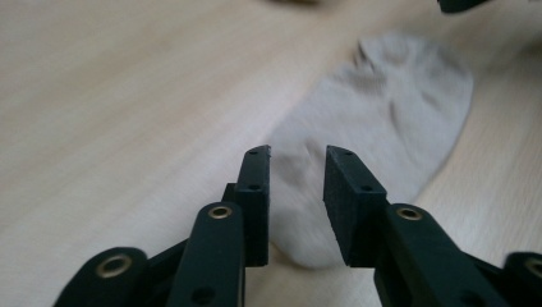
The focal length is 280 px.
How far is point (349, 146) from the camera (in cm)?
15.9
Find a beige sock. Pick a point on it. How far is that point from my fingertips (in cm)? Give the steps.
Where the fingertips would meet: at (294, 172), depth ≈ 11.4 cm
Beige sock: at (385, 110), depth ≈ 16.9 cm
Forward = object depth − fingertip depth = 16.9 − 11.4 = 5.5 cm
Right of the fingertips ≈ 6.0 cm
Down from the fingertips ≈ -3.4 cm
Straight-line distance = √(forward² + right² + down²) = √(5.5² + 6.0² + (-3.4)²) = 8.8 cm
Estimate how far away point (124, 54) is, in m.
0.19
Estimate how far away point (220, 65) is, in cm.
18.7
